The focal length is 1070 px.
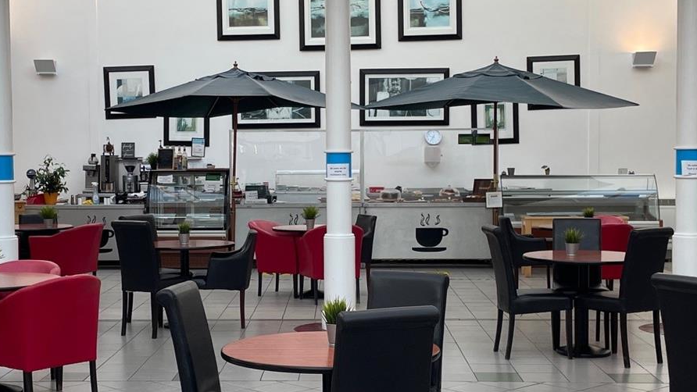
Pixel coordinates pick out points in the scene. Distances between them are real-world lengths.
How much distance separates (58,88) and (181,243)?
6.37 metres

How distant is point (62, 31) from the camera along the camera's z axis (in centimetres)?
1429

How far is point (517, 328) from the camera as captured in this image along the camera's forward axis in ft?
29.0

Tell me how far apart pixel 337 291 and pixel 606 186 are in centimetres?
502

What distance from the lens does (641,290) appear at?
7.16m

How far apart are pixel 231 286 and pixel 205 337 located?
14.3ft

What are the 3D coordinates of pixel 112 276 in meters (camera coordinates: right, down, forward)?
(-2.88, 0.99, 12.88)

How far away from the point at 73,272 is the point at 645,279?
496 centimetres

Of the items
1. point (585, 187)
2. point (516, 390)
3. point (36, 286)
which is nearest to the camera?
point (36, 286)

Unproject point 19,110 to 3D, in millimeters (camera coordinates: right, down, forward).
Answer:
(-4488, -1166, 14321)

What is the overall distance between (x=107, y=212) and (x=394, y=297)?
8845 millimetres

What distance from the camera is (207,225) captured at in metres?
10.8

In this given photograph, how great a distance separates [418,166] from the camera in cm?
1418

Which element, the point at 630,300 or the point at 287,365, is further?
the point at 630,300

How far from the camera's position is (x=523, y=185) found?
12.5 meters

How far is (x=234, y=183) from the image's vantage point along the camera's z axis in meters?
11.7

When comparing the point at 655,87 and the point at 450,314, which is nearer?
the point at 450,314

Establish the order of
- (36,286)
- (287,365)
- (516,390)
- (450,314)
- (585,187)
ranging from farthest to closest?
(585,187) → (450,314) → (516,390) → (36,286) → (287,365)

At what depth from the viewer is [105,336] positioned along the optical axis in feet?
27.6

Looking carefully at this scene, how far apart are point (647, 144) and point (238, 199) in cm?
543

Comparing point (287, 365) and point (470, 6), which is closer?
point (287, 365)

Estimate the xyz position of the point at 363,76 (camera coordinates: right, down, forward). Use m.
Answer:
(0.19, -1.59, 14.24)

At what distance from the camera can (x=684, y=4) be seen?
8.45 meters
